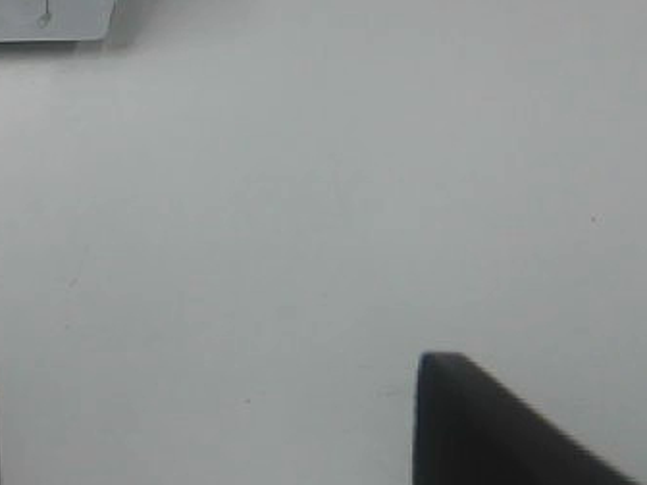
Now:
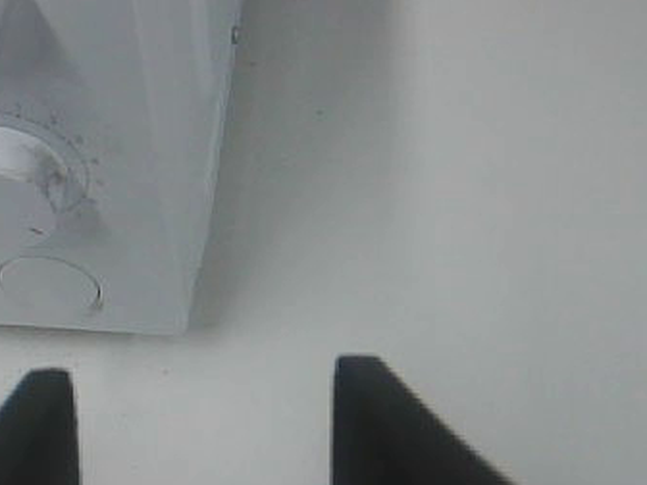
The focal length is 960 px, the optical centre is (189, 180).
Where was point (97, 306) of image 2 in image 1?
[47, 18]
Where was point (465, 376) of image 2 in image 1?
[295, 62]
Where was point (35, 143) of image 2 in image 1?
out of view
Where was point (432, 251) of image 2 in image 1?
out of view
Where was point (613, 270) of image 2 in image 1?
[396, 2]
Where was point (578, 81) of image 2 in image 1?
out of view
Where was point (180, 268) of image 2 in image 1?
out of view
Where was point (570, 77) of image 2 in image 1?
out of view
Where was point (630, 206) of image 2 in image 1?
out of view
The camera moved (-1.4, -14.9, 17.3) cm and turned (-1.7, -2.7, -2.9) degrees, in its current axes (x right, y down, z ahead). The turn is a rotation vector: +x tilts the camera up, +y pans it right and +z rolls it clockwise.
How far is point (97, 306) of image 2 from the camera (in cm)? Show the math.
Match in image 1: (47, 18)
Lens distortion: small
With the camera's turn undone = (47, 18) rotated by (1.7, 2.7, 2.9) degrees = (101, -16)
Disparity in y = -16 - 306 = -322 px
Pixels from centre = -16 - 180 = -196 px
Depth = (focal length * move down - pixels from centre * move ahead) / disparity = (960 * (-14.9) - (-196) * 17.3) / (-322) = (-14304 - (-3390.8)) / (-322) = -10913.2 / (-322) = 33.9 cm
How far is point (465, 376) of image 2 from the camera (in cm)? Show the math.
Match in image 1: (295, 62)
Lens distortion: small
With the camera's turn undone = (295, 62) rotated by (1.7, 2.7, 2.9) degrees = (348, 39)
Disparity in y = 39 - 376 = -337 px
Pixels from centre = 39 - 180 = -141 px
Depth = (focal length * move down - pixels from centre * move ahead) / disparity = (960 * (-14.9) - (-141) * 17.3) / (-337) = (-14304 - (-2439.3)) / (-337) = -11864.7 / (-337) = 35.2 cm
